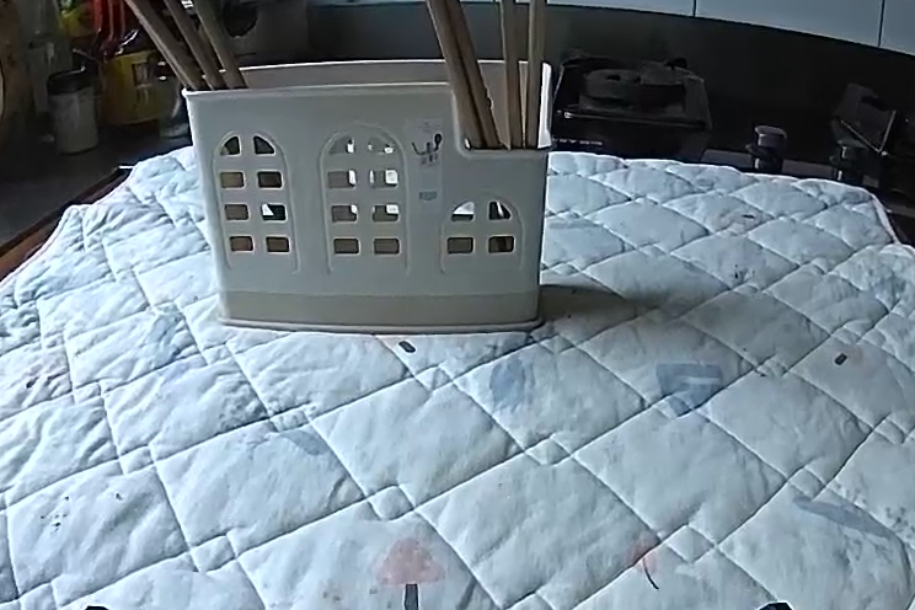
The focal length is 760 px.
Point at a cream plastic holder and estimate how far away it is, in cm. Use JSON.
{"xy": [354, 210], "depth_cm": 39.5}
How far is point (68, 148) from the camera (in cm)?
88.1
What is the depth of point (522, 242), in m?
0.40
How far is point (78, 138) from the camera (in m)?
0.88
